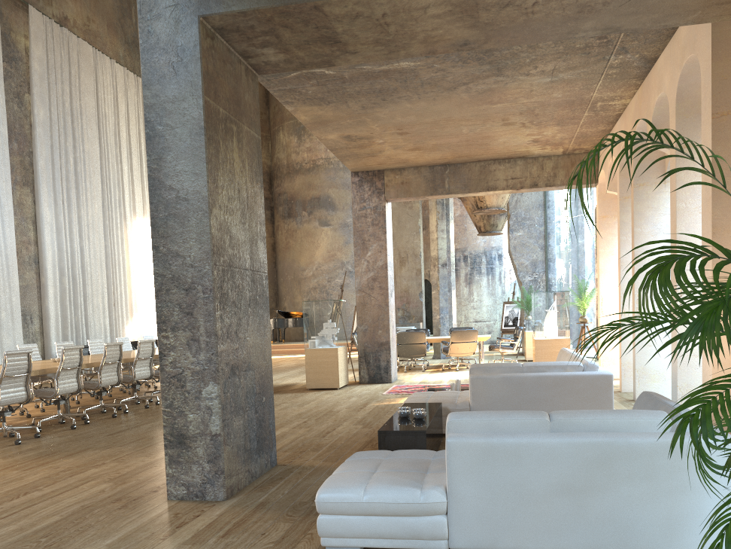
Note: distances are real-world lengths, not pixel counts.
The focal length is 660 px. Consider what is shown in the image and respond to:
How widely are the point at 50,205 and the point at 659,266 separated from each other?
16177 mm

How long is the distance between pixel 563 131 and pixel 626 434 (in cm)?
777

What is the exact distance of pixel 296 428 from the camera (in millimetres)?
7342

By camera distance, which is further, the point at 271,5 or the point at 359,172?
the point at 359,172

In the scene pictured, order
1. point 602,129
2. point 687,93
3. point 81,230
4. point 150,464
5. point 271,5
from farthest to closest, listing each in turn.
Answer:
1. point 81,230
2. point 602,129
3. point 687,93
4. point 150,464
5. point 271,5

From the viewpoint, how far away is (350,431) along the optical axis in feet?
23.1

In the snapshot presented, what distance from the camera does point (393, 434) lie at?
4905 mm

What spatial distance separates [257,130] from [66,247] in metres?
12.7

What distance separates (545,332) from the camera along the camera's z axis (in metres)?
28.8

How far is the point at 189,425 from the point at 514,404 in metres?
3.26

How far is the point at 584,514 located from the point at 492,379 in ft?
10.9

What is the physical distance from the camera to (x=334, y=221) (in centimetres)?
2627

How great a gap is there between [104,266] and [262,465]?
47.2ft

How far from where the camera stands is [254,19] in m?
4.71

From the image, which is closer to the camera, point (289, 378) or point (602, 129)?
point (602, 129)

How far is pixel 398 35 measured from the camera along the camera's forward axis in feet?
16.6

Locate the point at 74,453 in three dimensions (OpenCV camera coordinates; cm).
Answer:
(-289, 176, 636)

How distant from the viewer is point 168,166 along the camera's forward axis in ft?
15.2

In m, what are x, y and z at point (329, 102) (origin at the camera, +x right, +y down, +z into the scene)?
(-0.43, -2.07, 8.38)

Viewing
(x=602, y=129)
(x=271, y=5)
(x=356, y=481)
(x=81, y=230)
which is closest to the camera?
(x=356, y=481)

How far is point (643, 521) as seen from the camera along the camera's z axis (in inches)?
119

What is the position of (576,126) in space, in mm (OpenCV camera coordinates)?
(3038, -2106, 9903)

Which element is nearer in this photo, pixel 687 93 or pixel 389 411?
pixel 687 93
